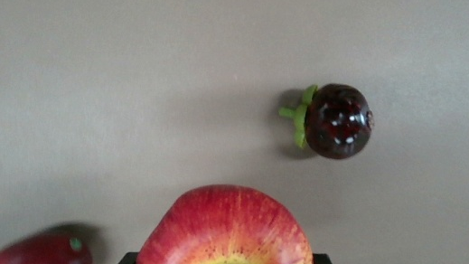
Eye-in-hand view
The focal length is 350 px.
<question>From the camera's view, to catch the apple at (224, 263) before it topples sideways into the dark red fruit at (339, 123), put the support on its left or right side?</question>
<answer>right</answer>
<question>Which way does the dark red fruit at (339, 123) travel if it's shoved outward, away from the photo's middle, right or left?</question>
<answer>right</answer>
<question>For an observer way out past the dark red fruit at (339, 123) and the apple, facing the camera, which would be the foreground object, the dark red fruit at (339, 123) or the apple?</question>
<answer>the dark red fruit</answer>
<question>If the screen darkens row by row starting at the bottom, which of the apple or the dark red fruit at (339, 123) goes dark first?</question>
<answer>the apple</answer>
